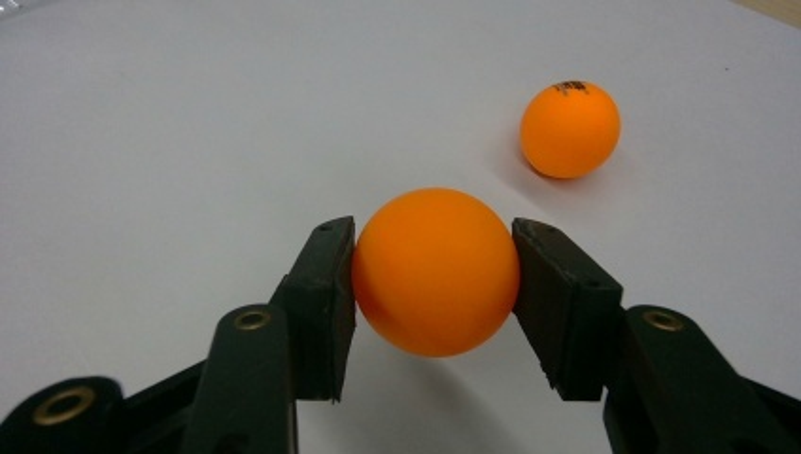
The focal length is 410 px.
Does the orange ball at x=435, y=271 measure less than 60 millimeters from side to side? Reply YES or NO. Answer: YES.
